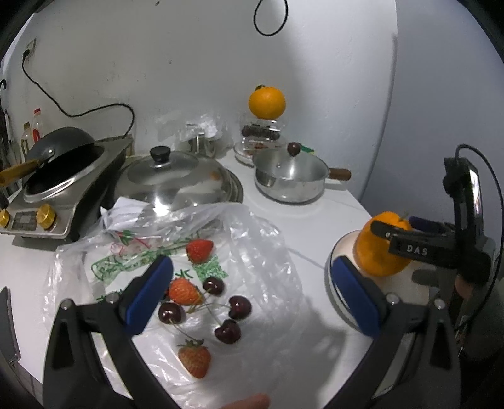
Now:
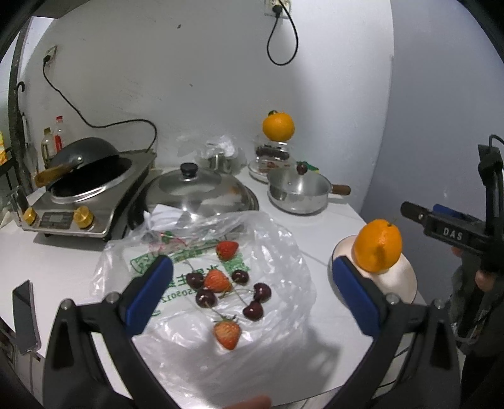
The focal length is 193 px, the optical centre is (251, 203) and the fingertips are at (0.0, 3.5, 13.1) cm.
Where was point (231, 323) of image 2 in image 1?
[197, 351]
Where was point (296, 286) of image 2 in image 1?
[283, 300]
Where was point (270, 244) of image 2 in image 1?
[250, 245]
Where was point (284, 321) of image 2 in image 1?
[267, 344]
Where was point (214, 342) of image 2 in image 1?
[182, 368]
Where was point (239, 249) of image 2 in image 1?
[215, 249]
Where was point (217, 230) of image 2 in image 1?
[184, 227]
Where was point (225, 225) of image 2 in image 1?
[194, 221]
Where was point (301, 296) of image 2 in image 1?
[289, 312]
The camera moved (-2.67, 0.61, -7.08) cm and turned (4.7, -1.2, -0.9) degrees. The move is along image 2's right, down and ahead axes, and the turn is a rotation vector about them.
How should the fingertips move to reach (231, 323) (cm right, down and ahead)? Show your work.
Match in image 1: (197, 351)
Lens distortion: too large to triangulate
Depth ≈ 20.1 cm
Right of the camera ≈ -2.3 cm
Down from the camera ≈ 14.6 cm
Offset = (right, down, depth) - fingertips = (-2.3, 14.6, 20.1) - (0.0, 3.5, 13.1) = (-2.3, 11.1, 7.0) cm
Is that point where the fingertips would close? no
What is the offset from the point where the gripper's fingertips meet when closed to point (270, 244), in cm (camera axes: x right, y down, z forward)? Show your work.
Match in image 1: (250, 245)
Lens distortion: small
With the camera's turn undone = (250, 245) rotated by (-4.7, 1.2, 0.9) degrees = (253, 262)
Disparity in y = 262 - 244 = 18 px
Pixels from centre = 262 - 203 = 59 px
Depth = (focal length × move down - pixels from centre × move ahead) / disparity = (193 × 0.61 - 59 × (-7.08)) / 18 = (117.73 - (-417.72)) / 18 = 535.45 / 18 = 29.7 cm
Right of the camera ≈ 3.1 cm
Down from the camera ≈ 6.4 cm
Offset = (right, down, depth) - fingertips = (3.1, 6.4, 29.7) - (0.0, 3.5, 13.1) = (3.1, 2.9, 16.6) cm
Is that point where the fingertips would close? no
